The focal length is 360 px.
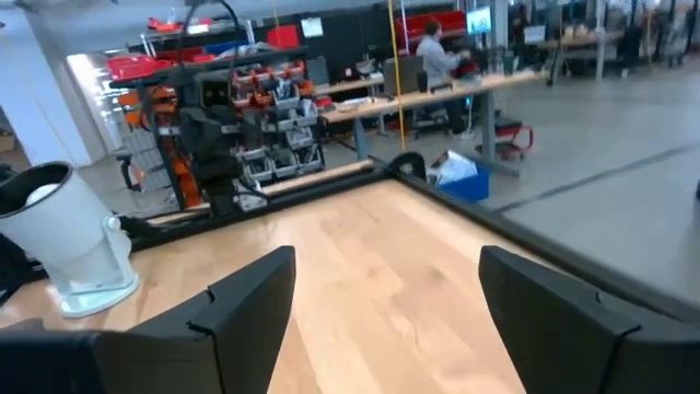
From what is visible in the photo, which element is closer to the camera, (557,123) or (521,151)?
(521,151)

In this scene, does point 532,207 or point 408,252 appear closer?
point 408,252

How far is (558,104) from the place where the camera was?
4.774 meters

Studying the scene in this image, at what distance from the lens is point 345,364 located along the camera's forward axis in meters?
0.336

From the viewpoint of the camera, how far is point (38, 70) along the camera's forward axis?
442.7 centimetres

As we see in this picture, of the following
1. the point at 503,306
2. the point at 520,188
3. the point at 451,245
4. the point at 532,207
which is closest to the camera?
the point at 503,306

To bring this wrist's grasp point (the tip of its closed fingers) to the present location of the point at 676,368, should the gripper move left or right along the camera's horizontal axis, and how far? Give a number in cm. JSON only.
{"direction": "right", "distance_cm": 3.4}

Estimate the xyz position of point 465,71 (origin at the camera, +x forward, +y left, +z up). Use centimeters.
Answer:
(321.4, -103.1, 115.9)

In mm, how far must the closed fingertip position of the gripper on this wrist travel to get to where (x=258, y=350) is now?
46

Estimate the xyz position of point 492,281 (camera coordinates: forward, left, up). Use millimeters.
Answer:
(98, -39, -23)

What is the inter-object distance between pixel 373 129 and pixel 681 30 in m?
4.256

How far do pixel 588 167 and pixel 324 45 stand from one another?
342.2cm

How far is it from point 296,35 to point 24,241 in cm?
209.5

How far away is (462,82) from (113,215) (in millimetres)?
2698

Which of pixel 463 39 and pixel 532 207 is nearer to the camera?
pixel 532 207

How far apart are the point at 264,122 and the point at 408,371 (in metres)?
0.419

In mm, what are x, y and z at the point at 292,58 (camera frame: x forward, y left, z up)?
(2211, 370, 878)

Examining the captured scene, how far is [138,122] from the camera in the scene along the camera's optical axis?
8.268 ft

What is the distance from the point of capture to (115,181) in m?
4.525

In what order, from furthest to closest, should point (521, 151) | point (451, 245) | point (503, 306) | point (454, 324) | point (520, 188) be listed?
point (521, 151), point (520, 188), point (451, 245), point (454, 324), point (503, 306)

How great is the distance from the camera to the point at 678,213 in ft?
6.543

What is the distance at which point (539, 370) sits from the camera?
79 millimetres

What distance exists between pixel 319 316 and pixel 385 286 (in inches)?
3.50

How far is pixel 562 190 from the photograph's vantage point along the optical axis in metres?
2.494

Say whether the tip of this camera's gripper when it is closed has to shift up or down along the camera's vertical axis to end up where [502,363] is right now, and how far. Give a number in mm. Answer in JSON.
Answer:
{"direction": "down", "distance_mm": 125}

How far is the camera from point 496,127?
3151 mm

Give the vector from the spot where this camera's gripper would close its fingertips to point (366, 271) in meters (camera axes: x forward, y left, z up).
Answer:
(0.365, -0.010, -0.078)
